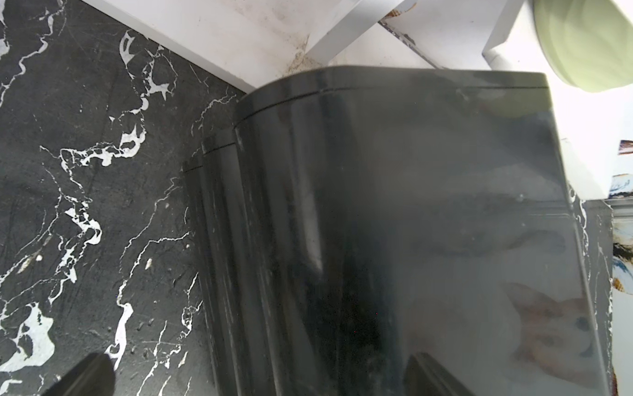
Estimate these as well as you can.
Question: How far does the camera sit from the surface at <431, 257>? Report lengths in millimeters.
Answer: 127 millimeters from the camera.

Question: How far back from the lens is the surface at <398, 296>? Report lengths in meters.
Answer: Looks like 0.116 meters.

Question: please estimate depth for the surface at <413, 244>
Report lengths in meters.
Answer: The depth is 0.122 meters.

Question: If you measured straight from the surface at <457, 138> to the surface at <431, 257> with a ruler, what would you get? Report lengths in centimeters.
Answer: Estimated: 4.9 centimeters.

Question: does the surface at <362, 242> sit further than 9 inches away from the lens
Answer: Nope.

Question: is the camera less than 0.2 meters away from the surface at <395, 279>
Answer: Yep.

